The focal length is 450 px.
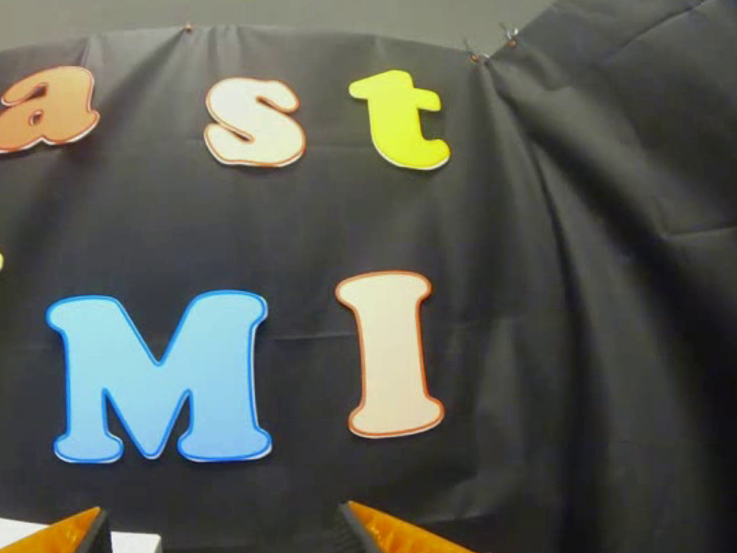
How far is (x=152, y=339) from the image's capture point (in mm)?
596

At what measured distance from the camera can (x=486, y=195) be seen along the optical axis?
0.847 meters

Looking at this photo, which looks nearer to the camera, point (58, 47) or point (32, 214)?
point (32, 214)

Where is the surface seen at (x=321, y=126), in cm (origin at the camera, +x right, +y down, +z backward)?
(-6.9, -32.2, -79.1)

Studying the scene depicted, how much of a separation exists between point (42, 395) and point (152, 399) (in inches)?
6.93

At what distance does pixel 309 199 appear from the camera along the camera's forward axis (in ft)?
2.437

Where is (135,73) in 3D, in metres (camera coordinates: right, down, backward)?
(-0.393, -0.459, -0.671)

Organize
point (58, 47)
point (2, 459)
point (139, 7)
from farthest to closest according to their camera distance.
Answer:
point (139, 7) → point (58, 47) → point (2, 459)

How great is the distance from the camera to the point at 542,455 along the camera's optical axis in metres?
0.707

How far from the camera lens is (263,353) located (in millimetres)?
656

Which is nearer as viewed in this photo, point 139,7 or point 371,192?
point 371,192

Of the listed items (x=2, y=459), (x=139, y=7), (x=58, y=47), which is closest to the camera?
(x=2, y=459)

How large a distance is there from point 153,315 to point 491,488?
2.199 ft

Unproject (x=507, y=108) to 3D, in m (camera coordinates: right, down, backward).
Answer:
(0.350, -0.429, -0.905)

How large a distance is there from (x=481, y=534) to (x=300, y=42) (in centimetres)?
115.2

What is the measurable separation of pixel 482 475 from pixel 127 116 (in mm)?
951

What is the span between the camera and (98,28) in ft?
4.802

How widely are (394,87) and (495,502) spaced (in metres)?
0.921

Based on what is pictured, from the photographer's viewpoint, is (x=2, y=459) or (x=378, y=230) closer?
(x=2, y=459)

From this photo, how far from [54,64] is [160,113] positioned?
0.285 m

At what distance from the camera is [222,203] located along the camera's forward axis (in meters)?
0.682

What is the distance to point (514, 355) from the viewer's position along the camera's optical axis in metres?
0.766

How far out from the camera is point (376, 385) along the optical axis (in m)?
0.701
